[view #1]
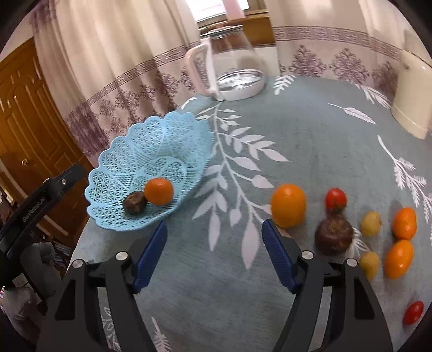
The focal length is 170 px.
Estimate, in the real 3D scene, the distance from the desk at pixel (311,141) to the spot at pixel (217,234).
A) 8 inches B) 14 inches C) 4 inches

A)

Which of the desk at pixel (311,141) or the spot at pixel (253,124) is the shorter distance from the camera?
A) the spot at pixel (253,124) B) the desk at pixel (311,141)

B)

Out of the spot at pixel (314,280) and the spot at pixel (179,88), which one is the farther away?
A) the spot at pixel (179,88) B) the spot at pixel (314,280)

A)

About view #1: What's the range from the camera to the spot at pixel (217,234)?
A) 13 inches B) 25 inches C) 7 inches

C)

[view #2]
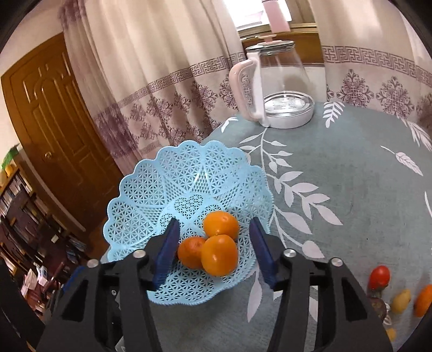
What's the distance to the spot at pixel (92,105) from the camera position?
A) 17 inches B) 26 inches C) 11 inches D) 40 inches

D)

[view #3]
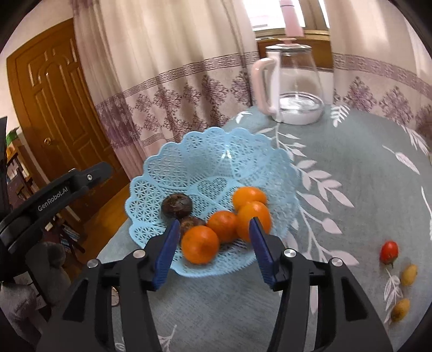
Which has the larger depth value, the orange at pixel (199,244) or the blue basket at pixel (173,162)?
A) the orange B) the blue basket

B)

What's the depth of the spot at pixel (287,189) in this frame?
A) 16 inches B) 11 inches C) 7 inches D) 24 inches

C)

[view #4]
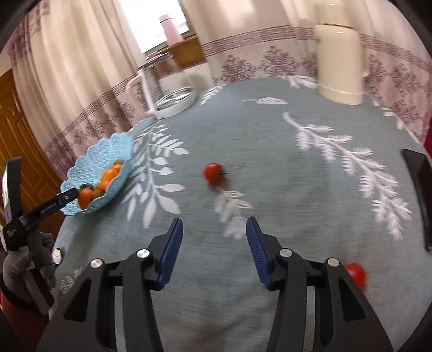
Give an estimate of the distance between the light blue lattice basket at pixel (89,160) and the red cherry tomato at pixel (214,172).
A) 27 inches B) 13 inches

B)

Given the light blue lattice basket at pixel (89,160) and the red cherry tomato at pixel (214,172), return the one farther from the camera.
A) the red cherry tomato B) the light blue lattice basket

B)

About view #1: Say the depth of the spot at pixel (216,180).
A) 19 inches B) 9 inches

B)

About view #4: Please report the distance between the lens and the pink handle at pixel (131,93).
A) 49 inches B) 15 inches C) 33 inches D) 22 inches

B)

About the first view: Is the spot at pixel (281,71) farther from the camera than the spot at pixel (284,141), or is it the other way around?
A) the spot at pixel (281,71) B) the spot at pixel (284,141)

A)

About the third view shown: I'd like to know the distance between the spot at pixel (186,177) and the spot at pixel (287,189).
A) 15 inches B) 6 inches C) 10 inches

B)

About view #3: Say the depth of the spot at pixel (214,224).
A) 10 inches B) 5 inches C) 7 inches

C)

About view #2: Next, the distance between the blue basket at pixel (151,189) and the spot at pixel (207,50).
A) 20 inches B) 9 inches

A)

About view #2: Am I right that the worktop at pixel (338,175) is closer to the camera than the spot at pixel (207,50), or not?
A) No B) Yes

B)

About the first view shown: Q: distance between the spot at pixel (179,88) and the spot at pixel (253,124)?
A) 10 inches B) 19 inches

B)

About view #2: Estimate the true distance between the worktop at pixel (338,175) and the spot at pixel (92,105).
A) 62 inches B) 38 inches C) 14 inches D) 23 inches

A)

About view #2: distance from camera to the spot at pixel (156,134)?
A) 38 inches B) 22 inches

A)

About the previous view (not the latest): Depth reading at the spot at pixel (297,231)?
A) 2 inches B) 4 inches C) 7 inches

C)

